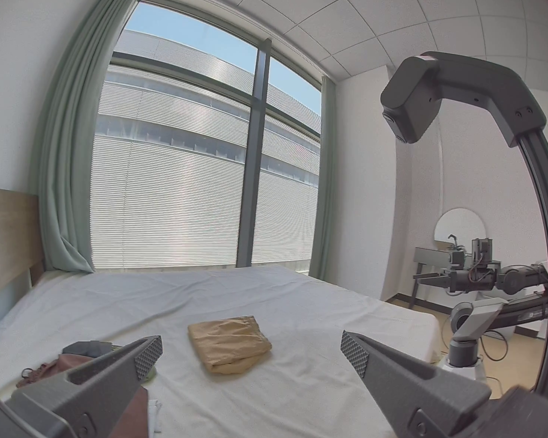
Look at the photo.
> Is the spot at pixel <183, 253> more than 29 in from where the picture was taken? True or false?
True
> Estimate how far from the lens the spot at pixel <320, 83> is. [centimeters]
The spot at pixel <320, 83> sits 260.0 cm from the camera.
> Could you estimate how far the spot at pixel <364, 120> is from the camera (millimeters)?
The z-distance from the camera to the spot at pixel <364, 120> is 2176 mm.
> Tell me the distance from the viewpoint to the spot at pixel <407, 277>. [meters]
The spot at pixel <407, 277> lies at roughly 2.224 m from the camera.
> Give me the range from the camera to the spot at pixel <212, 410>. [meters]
The spot at pixel <212, 410> has a depth from the camera of 0.289 m.
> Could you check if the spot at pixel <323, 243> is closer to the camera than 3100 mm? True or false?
True
